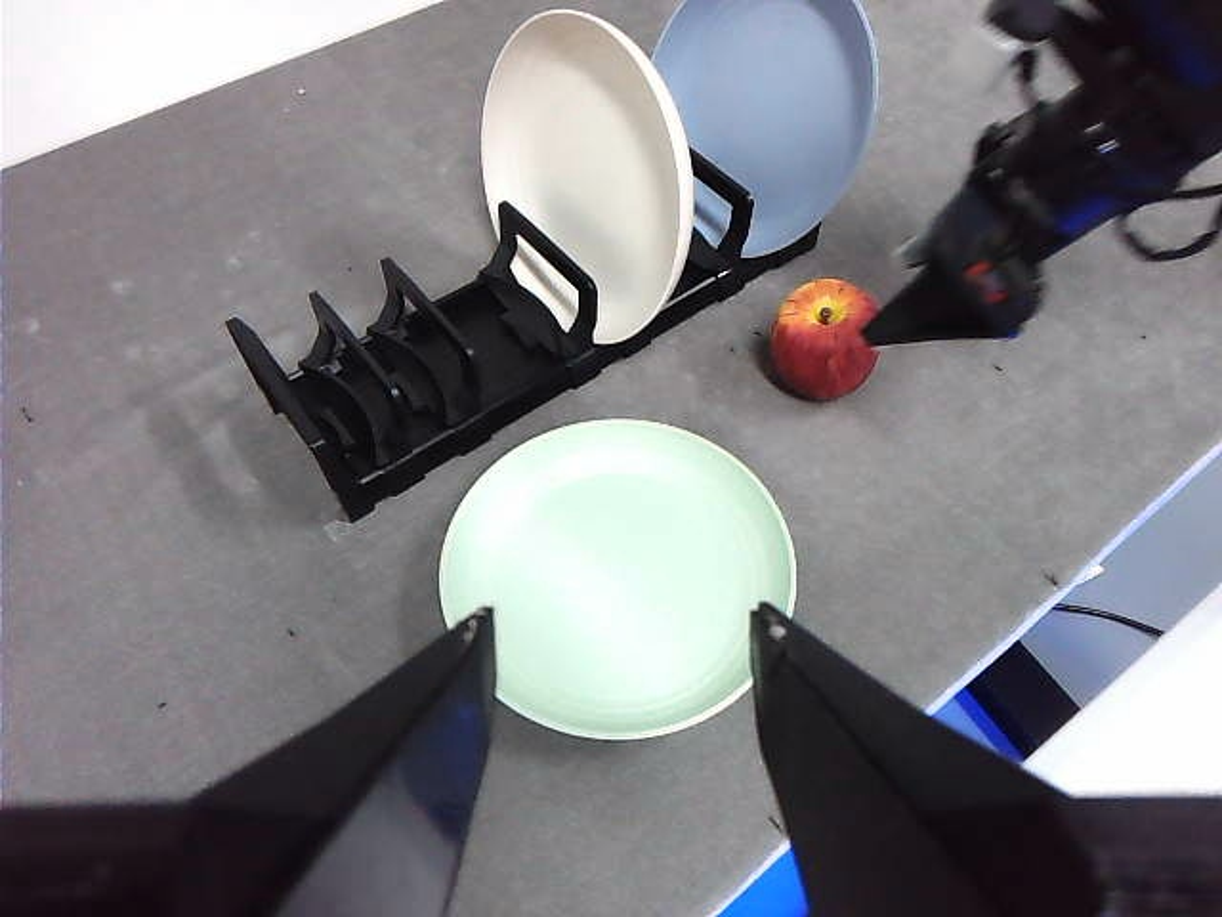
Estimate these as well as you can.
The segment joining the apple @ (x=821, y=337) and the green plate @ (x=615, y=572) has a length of 193 mm.
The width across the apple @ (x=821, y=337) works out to 62 mm.
